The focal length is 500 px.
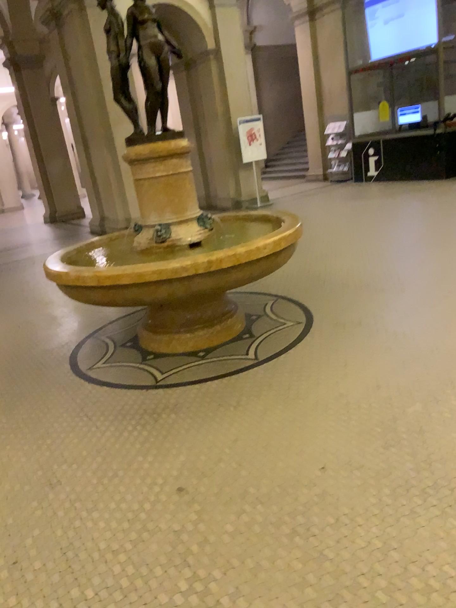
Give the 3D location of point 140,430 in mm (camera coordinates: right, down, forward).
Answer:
(-478, 730, 2775)

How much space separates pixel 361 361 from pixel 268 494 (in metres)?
1.30

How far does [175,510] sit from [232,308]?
2316mm

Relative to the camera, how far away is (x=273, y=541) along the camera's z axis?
187 cm

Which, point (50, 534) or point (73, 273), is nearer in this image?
point (50, 534)

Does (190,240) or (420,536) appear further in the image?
(190,240)

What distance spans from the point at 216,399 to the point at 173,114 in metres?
2.03

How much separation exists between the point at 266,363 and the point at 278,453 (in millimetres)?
998

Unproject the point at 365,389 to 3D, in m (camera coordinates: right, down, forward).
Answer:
(0.78, 0.51, 2.81)

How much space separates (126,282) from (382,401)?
1.61 meters

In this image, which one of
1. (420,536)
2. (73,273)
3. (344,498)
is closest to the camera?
(420,536)

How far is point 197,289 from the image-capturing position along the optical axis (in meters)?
3.16

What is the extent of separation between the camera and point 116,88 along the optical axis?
356cm

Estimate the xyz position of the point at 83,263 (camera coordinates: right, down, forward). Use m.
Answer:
(-0.98, -0.23, 3.43)

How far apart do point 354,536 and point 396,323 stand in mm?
2065

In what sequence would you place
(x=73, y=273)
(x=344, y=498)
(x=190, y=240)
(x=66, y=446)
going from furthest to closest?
(x=190, y=240), (x=73, y=273), (x=66, y=446), (x=344, y=498)

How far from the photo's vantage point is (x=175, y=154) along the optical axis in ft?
11.7

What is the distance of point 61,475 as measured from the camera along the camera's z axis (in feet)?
8.08

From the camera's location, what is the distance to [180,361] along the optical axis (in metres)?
3.54

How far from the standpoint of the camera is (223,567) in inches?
70.6

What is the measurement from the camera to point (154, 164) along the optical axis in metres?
3.57

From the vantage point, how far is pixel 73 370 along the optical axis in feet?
12.0
